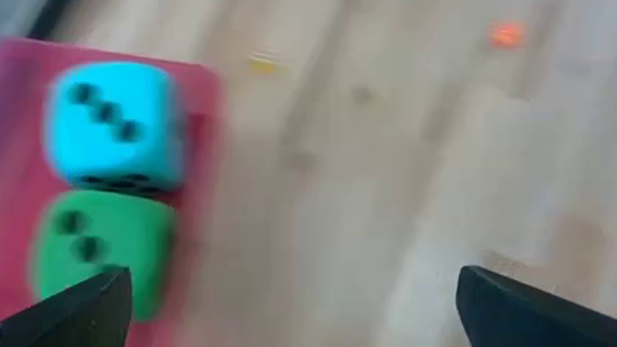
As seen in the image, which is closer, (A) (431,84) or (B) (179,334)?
(B) (179,334)

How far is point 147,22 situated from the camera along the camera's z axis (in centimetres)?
42.1

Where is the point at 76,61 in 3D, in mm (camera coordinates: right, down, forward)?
(-180, -87, 350)

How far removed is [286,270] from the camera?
0.360 metres

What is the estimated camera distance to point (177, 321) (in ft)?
1.133

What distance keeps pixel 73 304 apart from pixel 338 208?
305 millimetres

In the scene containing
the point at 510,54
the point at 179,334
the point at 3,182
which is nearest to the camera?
the point at 179,334

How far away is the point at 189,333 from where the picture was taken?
1.127 ft

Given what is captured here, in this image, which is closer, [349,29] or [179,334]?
[179,334]

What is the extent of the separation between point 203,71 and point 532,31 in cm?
28.1

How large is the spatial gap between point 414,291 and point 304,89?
0.186 meters

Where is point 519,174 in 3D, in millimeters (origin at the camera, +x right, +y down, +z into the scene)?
(163, 2, 388)

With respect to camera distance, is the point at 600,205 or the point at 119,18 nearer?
the point at 600,205

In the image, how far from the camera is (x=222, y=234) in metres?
0.367

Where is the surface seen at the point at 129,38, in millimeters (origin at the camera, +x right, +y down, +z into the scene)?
(-162, -122, 416)

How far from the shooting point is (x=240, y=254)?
0.363 m

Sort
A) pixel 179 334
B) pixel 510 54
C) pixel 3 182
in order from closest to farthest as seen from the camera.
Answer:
pixel 179 334, pixel 3 182, pixel 510 54

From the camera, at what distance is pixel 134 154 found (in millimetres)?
298

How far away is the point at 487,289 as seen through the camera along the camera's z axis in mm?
98

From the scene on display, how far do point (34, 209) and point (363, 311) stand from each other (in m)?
0.280

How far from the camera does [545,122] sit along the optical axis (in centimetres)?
40.3

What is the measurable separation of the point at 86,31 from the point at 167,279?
10.08 inches

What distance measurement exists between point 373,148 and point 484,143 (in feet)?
0.287
